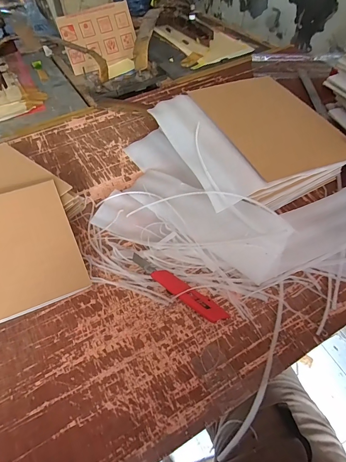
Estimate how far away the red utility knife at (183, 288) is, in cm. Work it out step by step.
Edges: (132, 258), (224, 319)
True size across the line of sight ≈ 17.6 cm
Apparent size = √((224 - 132)² + (319 - 258)²) = 110 px
Focal length ≈ 290 px
Depth = focal length · true size / apparent size = 290 · 17.6 / 110 = 46.4 cm
